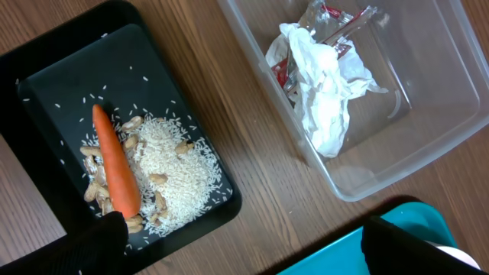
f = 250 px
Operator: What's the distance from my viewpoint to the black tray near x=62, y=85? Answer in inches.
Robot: The range from the camera to the black tray near x=62, y=85 is 11.5 in.
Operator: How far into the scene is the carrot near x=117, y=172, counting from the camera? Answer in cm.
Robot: From the lens, the carrot near x=117, y=172 is about 28.1 cm away.
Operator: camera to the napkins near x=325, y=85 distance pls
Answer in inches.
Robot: Seen from the camera, the napkins near x=325, y=85 lies at a depth of 9.9 in.
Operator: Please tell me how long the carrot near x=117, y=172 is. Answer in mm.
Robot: The longest side of the carrot near x=117, y=172 is approximately 136 mm.
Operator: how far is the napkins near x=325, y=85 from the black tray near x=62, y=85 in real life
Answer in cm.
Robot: Measured in 3D, the distance from the black tray near x=62, y=85 to the napkins near x=325, y=85 is 30.2 cm.
